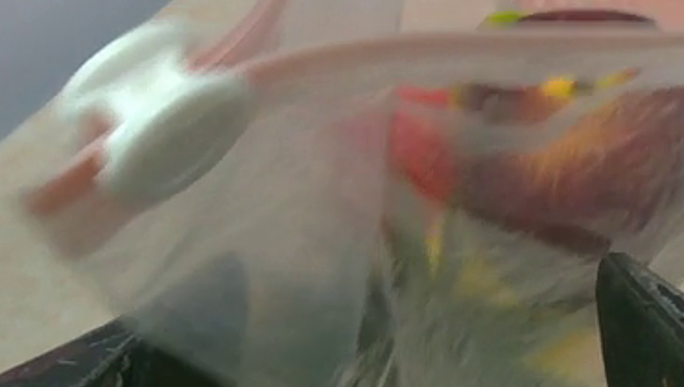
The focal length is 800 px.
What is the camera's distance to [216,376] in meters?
0.125

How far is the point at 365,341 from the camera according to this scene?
0.137 m

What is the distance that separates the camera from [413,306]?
14.2 centimetres

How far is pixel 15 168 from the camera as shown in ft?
1.892

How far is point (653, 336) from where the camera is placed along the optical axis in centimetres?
10.9

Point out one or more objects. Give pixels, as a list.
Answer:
- white slider (170, 128)
- dark maroon fruit (585, 146)
